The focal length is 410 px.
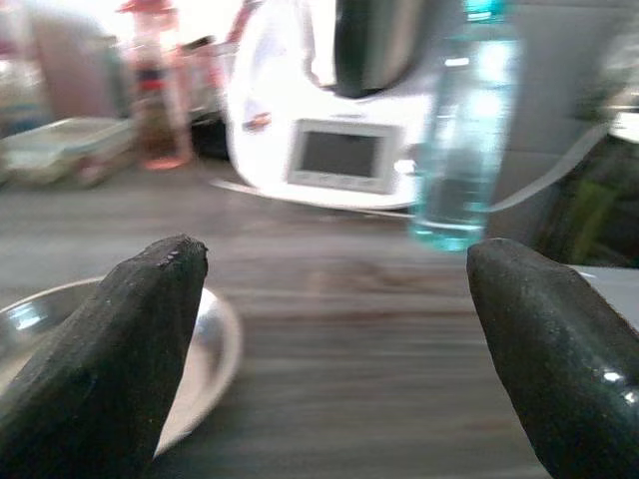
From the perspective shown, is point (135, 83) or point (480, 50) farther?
point (135, 83)

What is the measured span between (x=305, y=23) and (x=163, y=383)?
0.538 m

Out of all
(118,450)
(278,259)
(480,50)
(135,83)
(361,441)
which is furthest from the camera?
(135,83)

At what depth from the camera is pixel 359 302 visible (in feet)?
1.046

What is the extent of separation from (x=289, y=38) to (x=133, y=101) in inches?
9.74

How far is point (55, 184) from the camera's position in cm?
51.5

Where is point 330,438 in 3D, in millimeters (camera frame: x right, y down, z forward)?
(5, 108, 210)

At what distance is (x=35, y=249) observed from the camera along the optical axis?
1.210 ft

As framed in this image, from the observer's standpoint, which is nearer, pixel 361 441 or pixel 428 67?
pixel 361 441

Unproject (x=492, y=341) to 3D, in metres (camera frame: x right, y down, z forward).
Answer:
(0.037, 0.024, 0.088)

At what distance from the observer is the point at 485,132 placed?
1.127 feet

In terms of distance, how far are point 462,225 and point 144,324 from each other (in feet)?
1.191

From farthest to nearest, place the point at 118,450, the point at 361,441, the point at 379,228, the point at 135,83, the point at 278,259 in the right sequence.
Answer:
the point at 135,83 → the point at 379,228 → the point at 278,259 → the point at 361,441 → the point at 118,450

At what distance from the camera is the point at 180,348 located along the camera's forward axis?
0.082m

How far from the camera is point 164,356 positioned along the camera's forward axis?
0.074 metres

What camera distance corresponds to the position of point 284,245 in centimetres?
39.8

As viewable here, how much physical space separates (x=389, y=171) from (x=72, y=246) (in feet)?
1.068

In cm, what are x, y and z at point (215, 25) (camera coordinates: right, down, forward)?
(-16.8, -32.6, 63.2)

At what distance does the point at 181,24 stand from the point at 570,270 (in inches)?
23.89

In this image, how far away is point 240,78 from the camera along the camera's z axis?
50.9cm

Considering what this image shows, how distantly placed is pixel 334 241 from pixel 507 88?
0.204 meters

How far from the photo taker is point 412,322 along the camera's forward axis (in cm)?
30.0

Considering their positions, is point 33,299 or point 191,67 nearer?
point 33,299
